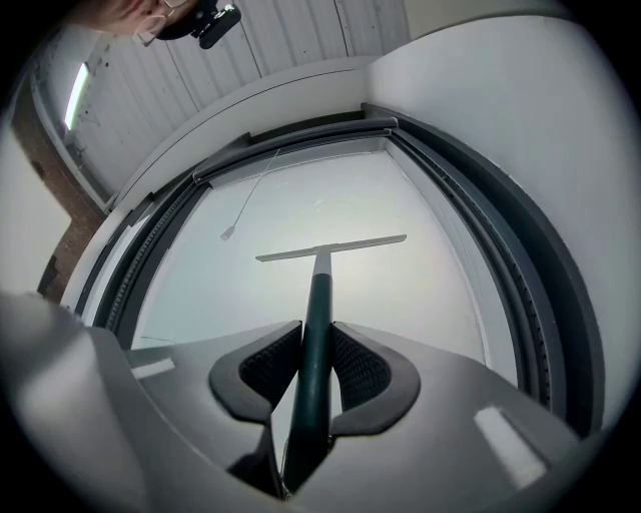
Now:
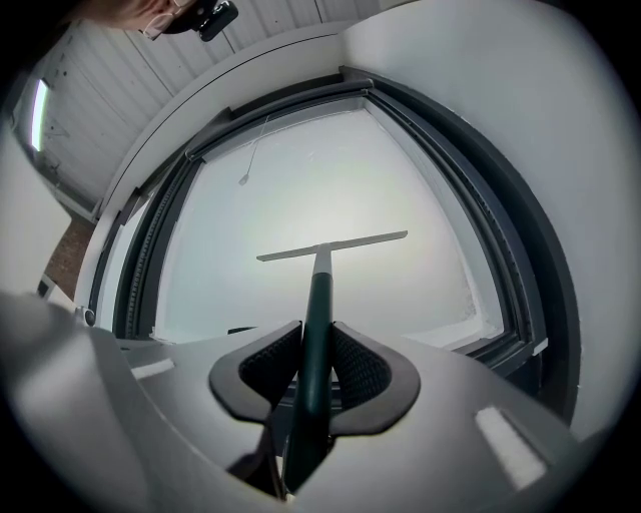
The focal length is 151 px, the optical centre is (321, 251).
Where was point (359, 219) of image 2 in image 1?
[368, 309]
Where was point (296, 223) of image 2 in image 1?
[286, 298]
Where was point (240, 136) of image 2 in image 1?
[249, 167]
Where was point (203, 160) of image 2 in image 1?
[210, 185]
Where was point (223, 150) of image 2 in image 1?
[231, 179]
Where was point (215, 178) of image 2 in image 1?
[216, 209]
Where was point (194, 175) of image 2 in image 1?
[199, 199]
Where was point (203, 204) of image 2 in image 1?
[197, 238]
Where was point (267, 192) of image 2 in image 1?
[261, 244]
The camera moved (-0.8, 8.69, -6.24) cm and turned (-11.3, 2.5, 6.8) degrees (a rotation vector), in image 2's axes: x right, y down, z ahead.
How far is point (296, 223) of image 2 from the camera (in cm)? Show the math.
In image 1: (286, 298)
Lens distortion: small
Corrected for the turn = (286, 298) rotated by (11.3, -2.5, -6.8) degrees = (285, 271)
Parallax in y = 271 - 223 = 48 px
Pixels from centre = 271 - 251 = 20 px
Depth = (focal length * move down - pixels from centre * move ahead) / parallax = (151 * 8.69 - 20 * (-6.24)) / 48 = (1312.19 - (-124.8)) / 48 = 1436.99 / 48 = 29.9 cm
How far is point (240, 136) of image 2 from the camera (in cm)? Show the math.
In image 1: (249, 167)
Lens distortion: too large to triangulate
Depth by eye ≈ 47.9 cm
